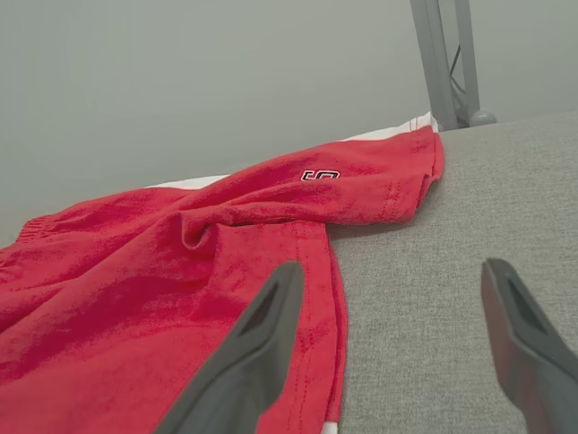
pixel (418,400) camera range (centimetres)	16.4
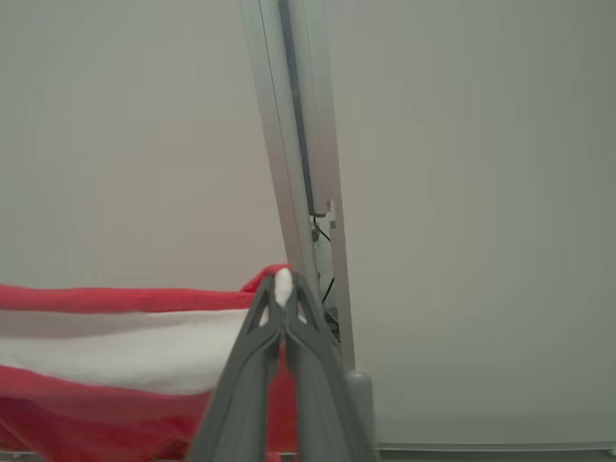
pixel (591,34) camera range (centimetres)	29.7
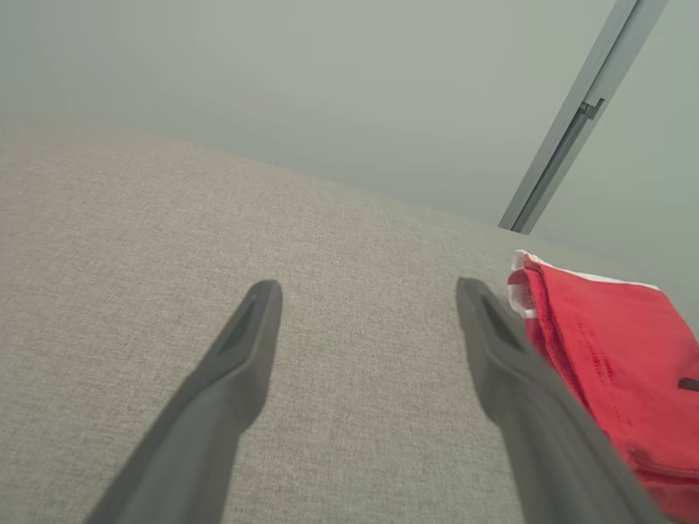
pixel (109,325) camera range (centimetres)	21.9
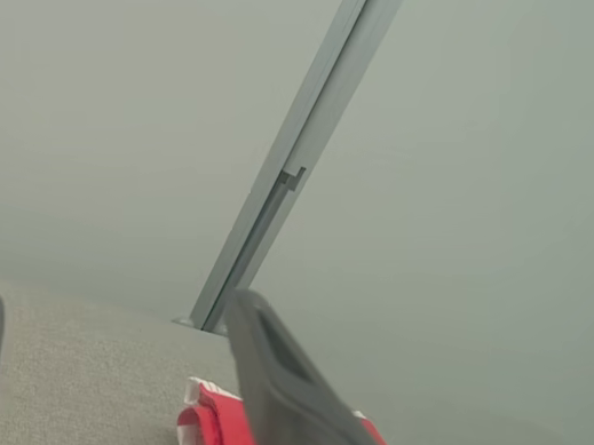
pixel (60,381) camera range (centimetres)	31.4
